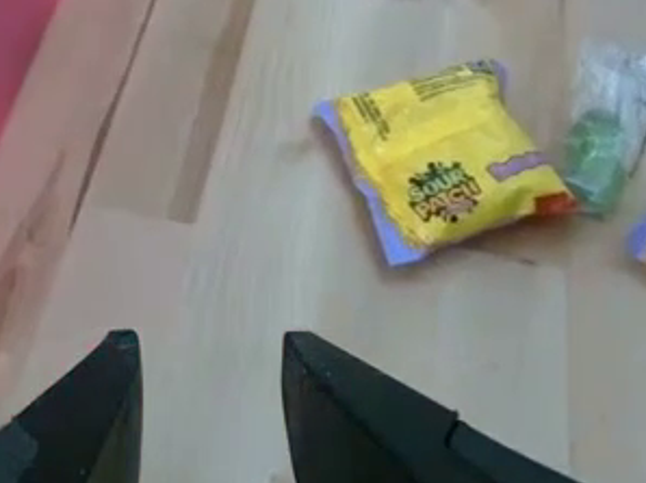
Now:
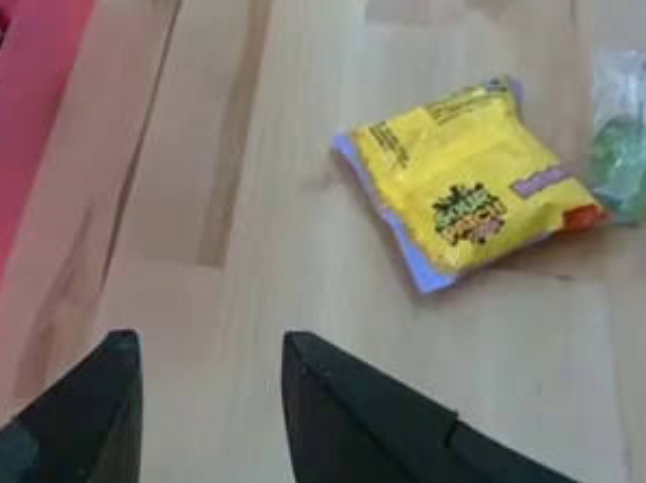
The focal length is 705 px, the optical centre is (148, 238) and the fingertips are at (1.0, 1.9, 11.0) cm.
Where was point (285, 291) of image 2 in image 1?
[254, 254]
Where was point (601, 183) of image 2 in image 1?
[574, 172]
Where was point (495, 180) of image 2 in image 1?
[472, 161]
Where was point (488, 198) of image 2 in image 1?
[464, 177]
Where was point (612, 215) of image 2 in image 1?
[581, 205]
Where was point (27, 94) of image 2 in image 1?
[6, 30]
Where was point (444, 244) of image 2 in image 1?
[416, 219]
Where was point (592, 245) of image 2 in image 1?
[559, 233]
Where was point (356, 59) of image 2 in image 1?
[345, 28]
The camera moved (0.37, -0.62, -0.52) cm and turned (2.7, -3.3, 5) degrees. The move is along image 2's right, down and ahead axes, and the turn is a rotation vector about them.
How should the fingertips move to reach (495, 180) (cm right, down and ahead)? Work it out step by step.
Same point in image 1: (472, 161)
Lens distortion: small
With the camera's turn undone = (472, 161) rotated by (-2.7, 3.3, -5) degrees = (514, 162)
Disparity in x = 514 - 495 = 19 px
Pixels from centre = 514 - 148 = 366 px
Depth = (focal length * move right - pixels from centre * move ahead) / disparity = (705 * 0.37 - 366 * (-0.52)) / 19 = (260.85 - (-190.32)) / 19 = 451.17 / 19 = 23.7 cm
Right of the camera = (x - centre x) * depth / focal length = (495 - 148) * 23.7 / 705 = 11.7 cm
Down from the camera = (y - centre y) * depth / focal length = (180 - 238) * 23.7 / 705 = -1.9 cm
From the fingertips = (right, down, depth) - fingertips = (11.7, -1.9, 23.7) - (1.0, 1.9, 11.0) = (10.7, -3.8, 12.7) cm
Would the fingertips close on that exact spot? no
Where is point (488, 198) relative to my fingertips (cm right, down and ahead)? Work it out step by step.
Same point in image 1: (464, 177)
Lens distortion: small
With the camera's turn undone = (464, 177) rotated by (-2.7, 3.3, -5) degrees = (507, 179)
Disparity in x = 507 - 488 = 19 px
Pixels from centre = 507 - 148 = 359 px
Depth = (focal length * move right - pixels from centre * move ahead) / disparity = (705 * 0.37 - 359 * (-0.52)) / 19 = (260.85 - (-186.68)) / 19 = 447.53 / 19 = 23.6 cm
Right of the camera = (x - centre x) * depth / focal length = (488 - 148) * 23.6 / 705 = 11.4 cm
Down from the camera = (y - centre y) * depth / focal length = (198 - 238) * 23.6 / 705 = -1.3 cm
From the fingertips = (right, down, depth) - fingertips = (11.4, -1.3, 23.6) - (1.0, 1.9, 11.0) = (10.4, -3.2, 12.6) cm
Would the fingertips close on that exact spot? no
